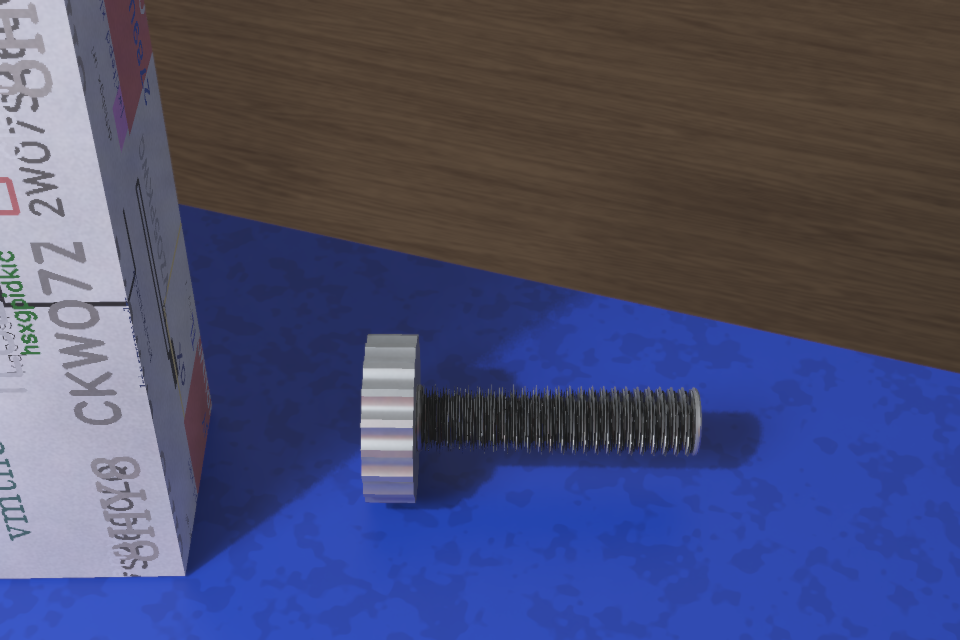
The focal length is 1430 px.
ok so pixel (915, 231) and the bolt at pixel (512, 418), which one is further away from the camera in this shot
Pixel (915, 231)

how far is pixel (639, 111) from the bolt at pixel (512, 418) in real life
Roughly 163.9 centimetres

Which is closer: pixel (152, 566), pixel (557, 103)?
Pixel (152, 566)

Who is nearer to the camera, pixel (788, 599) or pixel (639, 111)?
Pixel (788, 599)

